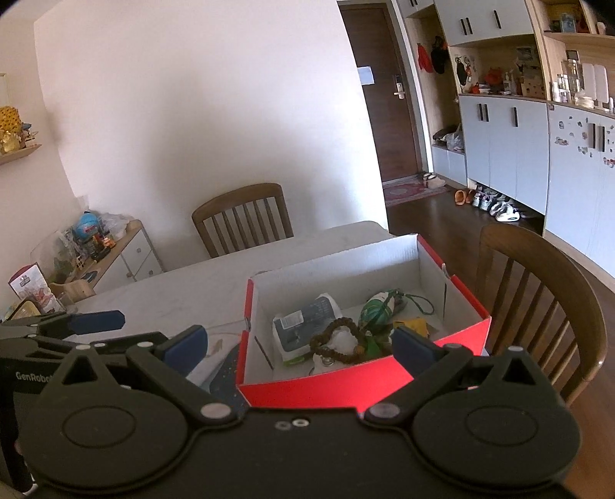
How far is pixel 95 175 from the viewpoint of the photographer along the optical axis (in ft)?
3.943

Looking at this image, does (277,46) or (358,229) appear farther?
(277,46)

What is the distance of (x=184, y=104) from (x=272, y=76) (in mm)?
436

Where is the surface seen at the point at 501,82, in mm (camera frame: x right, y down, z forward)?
(1686, -1523, 1607)

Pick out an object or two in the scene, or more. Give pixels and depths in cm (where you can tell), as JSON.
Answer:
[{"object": "grey-and-white packet", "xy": [307, 329]}, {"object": "dark speckled mat", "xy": [226, 372], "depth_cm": 43.3}, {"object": "red shoebox", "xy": [346, 387], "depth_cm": 27.6}, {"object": "wooden bead bracelet", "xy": [337, 341]}]

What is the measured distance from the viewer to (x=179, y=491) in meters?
0.032

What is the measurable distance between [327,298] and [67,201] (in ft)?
5.100

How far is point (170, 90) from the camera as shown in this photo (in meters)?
1.081

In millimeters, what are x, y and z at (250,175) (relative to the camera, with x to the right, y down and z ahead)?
(-254, -429, 1355)

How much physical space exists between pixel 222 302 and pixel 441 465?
609 mm

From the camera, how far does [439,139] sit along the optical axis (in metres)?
2.580

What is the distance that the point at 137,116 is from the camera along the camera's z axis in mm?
1107

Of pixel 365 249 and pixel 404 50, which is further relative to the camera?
pixel 404 50

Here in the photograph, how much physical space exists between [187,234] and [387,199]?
6.467ft

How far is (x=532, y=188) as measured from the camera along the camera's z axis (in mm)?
1507

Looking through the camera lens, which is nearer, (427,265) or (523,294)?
(427,265)

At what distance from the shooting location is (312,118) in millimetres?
1254

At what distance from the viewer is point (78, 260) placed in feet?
3.500
